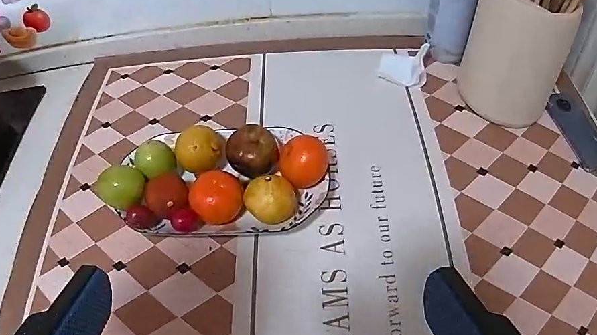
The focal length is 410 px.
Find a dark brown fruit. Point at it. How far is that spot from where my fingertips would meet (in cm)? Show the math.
Where the fingertips would meet: at (268, 270), depth ≈ 12.9 cm
Dark brown fruit: at (252, 150), depth ≈ 48.7 cm
Ahead = object depth − fingertip depth = 48.7 − 12.9 = 35.8 cm
Right of the fingertips ≈ -1.7 cm
Down from the fingertips ≈ -4.4 cm
Total distance = √(ahead² + right² + down²) = √(35.8² + (-1.7)² + (-4.4)²) = 36.1 cm
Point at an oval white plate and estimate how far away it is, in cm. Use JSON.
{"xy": [311, 198], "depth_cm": 49.1}
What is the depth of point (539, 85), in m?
0.479
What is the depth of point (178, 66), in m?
0.705
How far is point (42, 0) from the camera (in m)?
0.648
